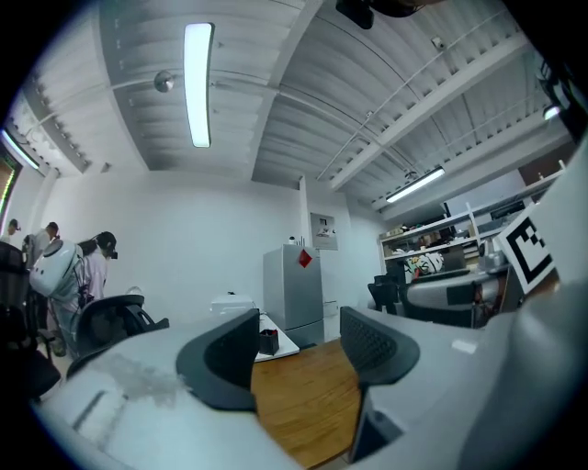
what is distance of pixel <226, 174> to the camera 1.93 meters
Camera-to-pixel <288, 133> range? 1.51 meters
Can you estimate how far pixel <198, 179> is from pixel <320, 137>? 1.82 meters
Determine whether pixel <323, 352> is located at a distance greater than 0.3 meters from the camera. Reply YES or NO. YES
How far is pixel <198, 179> from me, looking through this camera? 1.73 meters
How far is it from pixel <194, 235> over to pixel <226, 174>? 1.05 meters
